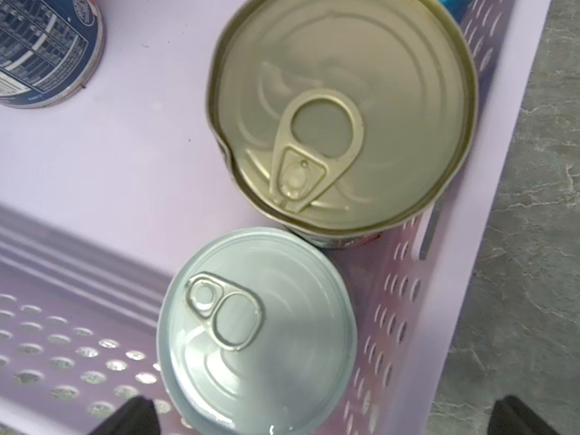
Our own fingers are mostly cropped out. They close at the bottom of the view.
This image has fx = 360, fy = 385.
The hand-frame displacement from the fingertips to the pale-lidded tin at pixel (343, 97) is 6 mm to the right, 72 mm up and 37 mm forward.
